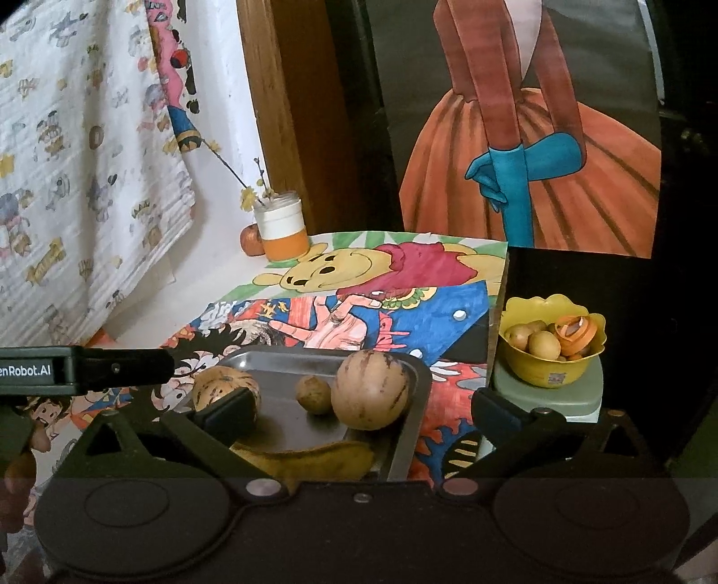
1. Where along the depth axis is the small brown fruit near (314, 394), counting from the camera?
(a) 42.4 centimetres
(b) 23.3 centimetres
b
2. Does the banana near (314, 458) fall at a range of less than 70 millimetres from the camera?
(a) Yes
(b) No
b
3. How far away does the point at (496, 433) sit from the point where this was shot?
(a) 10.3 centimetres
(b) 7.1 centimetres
a
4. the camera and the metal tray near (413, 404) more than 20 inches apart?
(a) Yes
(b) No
b
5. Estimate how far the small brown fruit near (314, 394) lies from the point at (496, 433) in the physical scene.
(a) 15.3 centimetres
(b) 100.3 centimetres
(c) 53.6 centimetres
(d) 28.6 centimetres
a
